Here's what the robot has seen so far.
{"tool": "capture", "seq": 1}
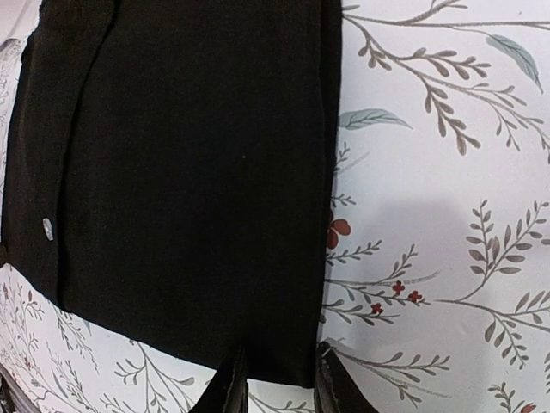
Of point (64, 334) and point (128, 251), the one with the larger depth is point (64, 334).
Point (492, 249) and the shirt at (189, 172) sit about 11.4 cm from each other.
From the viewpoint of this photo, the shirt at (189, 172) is 11.2 cm away.
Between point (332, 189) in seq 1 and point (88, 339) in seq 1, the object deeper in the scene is point (88, 339) in seq 1.
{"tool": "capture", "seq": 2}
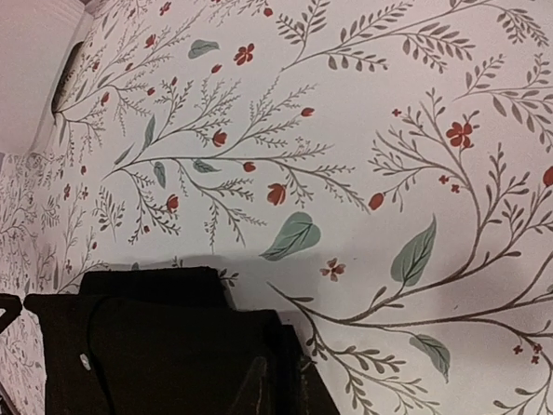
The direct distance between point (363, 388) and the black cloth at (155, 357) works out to 10.8 cm.
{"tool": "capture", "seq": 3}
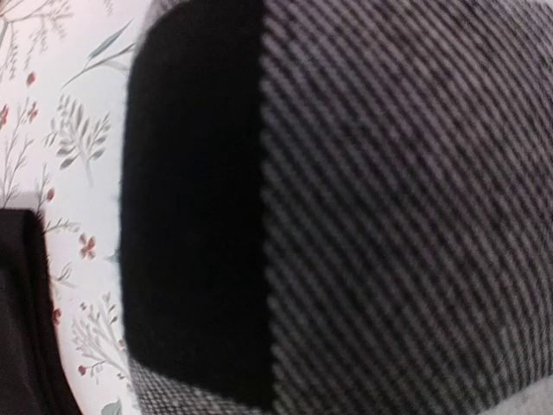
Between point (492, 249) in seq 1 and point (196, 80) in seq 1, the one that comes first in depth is point (492, 249) in seq 1.
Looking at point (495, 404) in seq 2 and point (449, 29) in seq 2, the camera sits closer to point (495, 404) in seq 2.
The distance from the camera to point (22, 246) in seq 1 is 16.9 cm.
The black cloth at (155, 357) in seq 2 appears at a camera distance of 15.1 cm.
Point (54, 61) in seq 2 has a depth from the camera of 30.3 cm.
